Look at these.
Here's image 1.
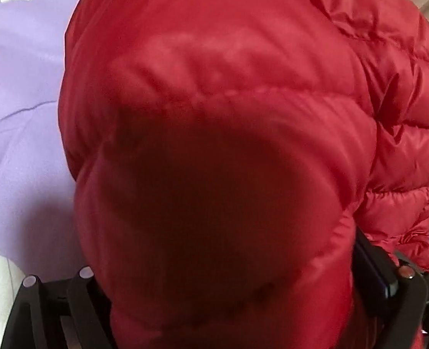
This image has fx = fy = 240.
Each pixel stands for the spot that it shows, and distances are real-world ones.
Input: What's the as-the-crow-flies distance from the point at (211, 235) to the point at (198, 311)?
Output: Taking depth into account, the point at (211, 235) and the point at (198, 311) are 0.021 m apart.
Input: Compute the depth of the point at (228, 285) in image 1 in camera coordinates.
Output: Seen from the camera, the point at (228, 285) in image 1 lies at a depth of 0.050 m.
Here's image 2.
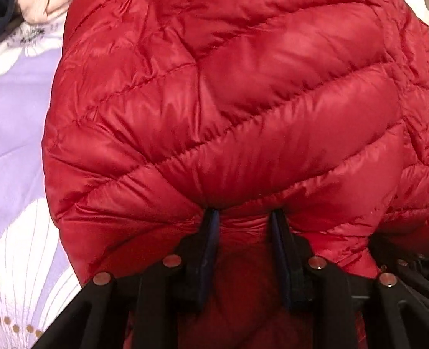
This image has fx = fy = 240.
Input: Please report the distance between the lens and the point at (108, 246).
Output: Measured from the camera, the point at (108, 246) is 0.102 m away.
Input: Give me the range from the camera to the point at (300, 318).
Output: From the look of it, the point at (300, 318) is 0.068 m from the camera.
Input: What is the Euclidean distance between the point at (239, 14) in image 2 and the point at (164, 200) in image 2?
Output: From the point at (239, 14) in image 2 to the point at (164, 200) in image 2 it is 0.081 m.
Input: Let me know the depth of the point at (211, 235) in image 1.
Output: Measured from the camera, the point at (211, 235) in image 1 is 0.050 m away.
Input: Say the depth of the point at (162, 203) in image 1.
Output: The depth of the point at (162, 203) in image 1 is 0.051 m.
